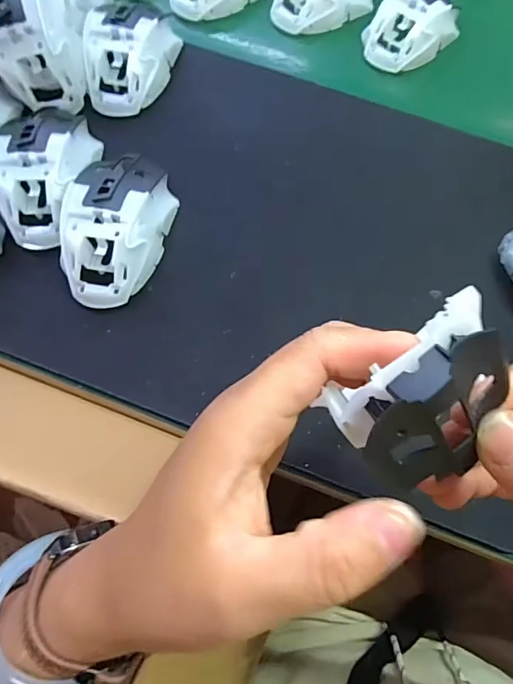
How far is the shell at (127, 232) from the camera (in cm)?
31.5
